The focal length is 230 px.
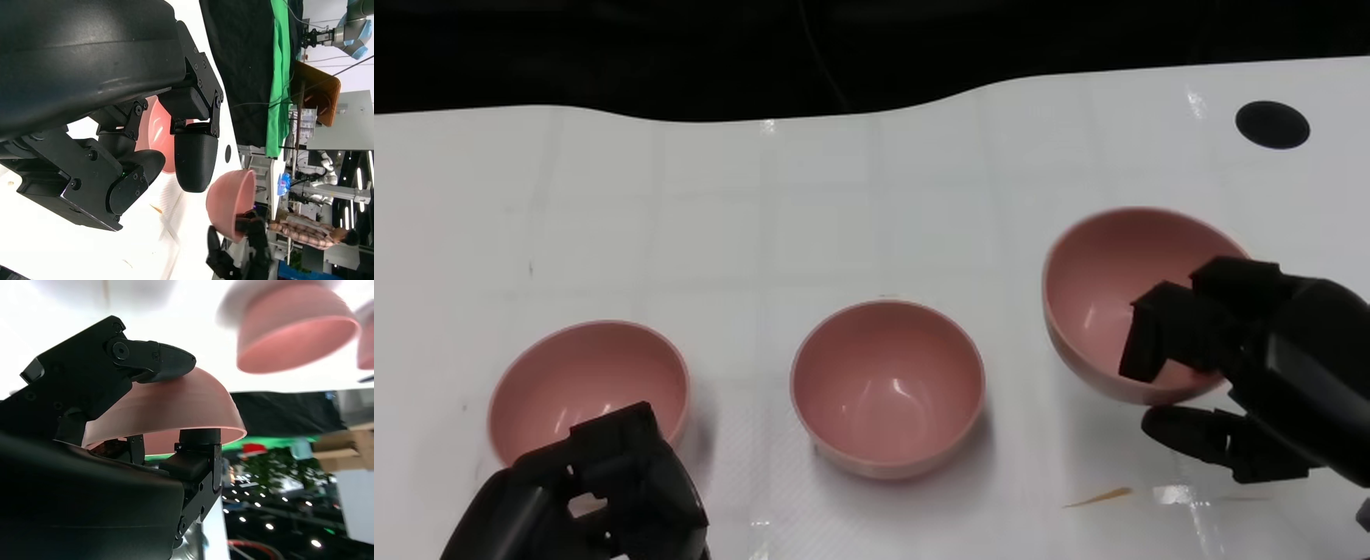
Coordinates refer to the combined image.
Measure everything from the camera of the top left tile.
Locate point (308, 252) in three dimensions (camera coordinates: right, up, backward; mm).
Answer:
(1324, -1262, -2560)

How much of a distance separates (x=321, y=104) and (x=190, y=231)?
0.879 m

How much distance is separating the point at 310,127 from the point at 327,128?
46.2 cm

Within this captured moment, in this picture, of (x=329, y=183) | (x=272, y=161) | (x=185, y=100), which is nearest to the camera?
(x=185, y=100)

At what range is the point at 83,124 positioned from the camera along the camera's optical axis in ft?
0.821

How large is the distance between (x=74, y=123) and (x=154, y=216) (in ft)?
0.705

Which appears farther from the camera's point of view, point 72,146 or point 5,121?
point 72,146

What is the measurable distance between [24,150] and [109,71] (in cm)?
3.3

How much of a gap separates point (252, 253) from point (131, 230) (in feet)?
0.569

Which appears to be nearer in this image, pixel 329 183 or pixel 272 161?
pixel 272 161

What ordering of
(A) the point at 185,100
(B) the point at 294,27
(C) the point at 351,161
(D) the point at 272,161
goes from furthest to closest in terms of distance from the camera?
(C) the point at 351,161 → (D) the point at 272,161 → (B) the point at 294,27 → (A) the point at 185,100

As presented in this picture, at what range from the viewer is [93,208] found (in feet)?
0.277

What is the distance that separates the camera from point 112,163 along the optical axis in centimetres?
9.5

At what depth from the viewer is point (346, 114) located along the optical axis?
4.578 ft

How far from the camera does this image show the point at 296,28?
1081 millimetres

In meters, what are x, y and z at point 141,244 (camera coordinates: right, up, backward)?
(-0.076, -0.164, -0.361)

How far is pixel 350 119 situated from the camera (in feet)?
4.492

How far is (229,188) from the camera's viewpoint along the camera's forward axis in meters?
0.341

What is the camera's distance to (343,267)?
3106mm

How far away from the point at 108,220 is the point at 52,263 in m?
0.197

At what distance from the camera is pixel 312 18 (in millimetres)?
1661

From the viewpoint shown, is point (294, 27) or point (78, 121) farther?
point (294, 27)

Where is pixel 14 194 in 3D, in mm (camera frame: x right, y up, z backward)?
(-149, -46, -195)
